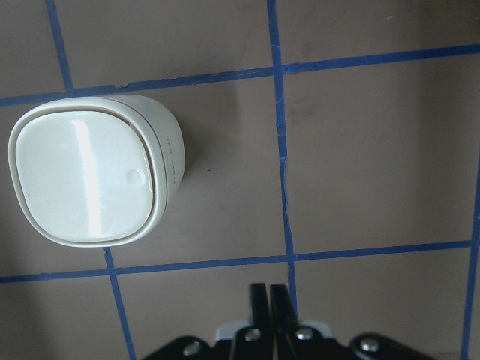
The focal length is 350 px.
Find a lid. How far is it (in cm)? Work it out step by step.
Position in the image: (82, 160)
Edge pixels: (20, 185), (149, 166)
Size in the image = sqrt((149 - 20)^2 + (185 - 166)^2) = 130 px
Real size ≈ 11.1 cm
Depth = focal length * real size / size in the image = 350 * 11.1 / 130 = 29.9 cm
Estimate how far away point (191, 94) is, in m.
0.40
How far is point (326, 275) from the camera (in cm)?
46.1
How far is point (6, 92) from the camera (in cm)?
40.4
